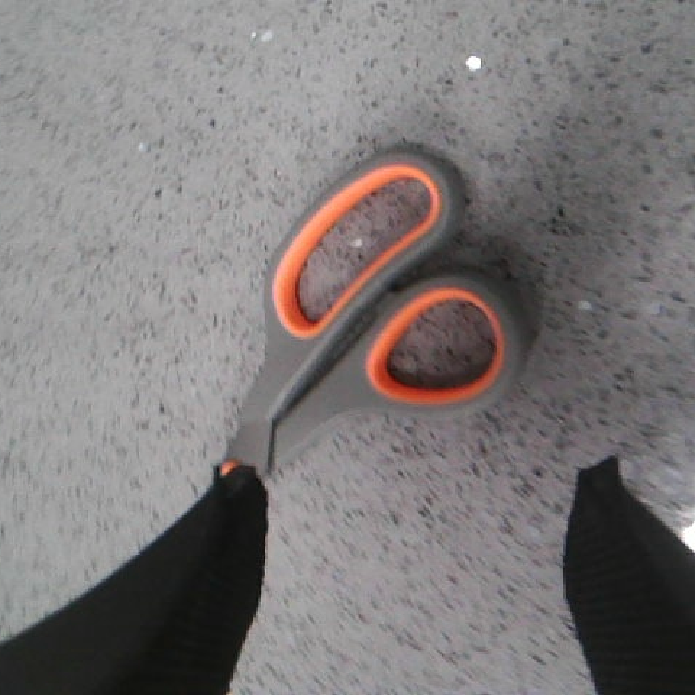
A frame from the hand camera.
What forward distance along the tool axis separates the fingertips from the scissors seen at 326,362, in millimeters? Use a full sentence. The forward offset of the scissors seen at 326,362 from the gripper's fingertips along the approach axis is 94 mm.
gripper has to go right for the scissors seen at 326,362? no
